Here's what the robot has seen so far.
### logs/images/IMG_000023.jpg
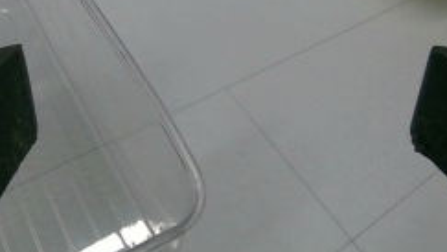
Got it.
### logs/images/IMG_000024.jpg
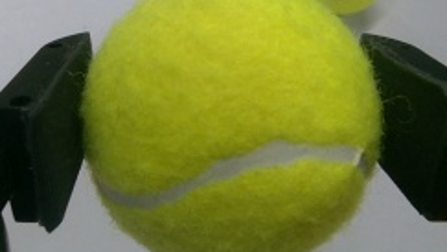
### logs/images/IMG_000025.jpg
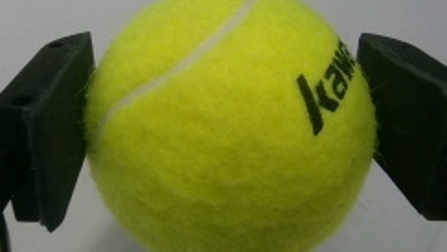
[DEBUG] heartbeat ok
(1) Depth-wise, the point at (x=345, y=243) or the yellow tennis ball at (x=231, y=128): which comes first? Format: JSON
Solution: {"result": "yellow tennis ball at (x=231, y=128)"}
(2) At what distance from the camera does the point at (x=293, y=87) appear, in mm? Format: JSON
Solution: {"result_mm": 81}
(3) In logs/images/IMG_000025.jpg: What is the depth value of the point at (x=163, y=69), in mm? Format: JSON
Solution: {"result_mm": 81}
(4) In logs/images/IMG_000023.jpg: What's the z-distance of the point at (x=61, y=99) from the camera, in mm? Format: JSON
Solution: {"result_mm": 184}
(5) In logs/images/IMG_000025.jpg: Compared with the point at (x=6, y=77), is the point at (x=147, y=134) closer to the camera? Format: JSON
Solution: {"result": true}
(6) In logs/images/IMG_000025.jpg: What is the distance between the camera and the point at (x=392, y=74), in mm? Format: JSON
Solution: {"result_mm": 97}
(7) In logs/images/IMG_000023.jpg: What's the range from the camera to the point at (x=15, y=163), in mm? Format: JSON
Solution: {"result_mm": 83}
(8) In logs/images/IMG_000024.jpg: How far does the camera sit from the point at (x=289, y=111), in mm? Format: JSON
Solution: {"result_mm": 76}
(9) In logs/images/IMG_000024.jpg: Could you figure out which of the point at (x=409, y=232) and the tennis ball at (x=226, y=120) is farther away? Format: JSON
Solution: {"result": "point at (x=409, y=232)"}
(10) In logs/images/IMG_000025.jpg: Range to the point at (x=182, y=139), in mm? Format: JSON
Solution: {"result_mm": 79}
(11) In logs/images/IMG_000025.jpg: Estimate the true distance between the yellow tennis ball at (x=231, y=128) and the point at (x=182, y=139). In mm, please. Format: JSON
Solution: {"result_mm": 10}
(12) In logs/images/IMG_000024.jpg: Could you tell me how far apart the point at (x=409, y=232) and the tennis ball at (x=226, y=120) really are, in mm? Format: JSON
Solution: {"result_mm": 209}
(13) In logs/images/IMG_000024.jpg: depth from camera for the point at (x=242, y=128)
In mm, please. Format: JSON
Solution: {"result_mm": 75}
